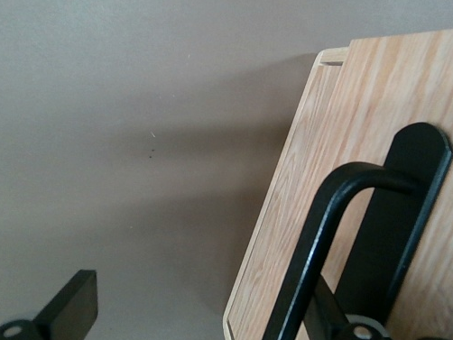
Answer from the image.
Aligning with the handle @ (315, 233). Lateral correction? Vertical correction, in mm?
45 millimeters to the right, 27 millimeters up

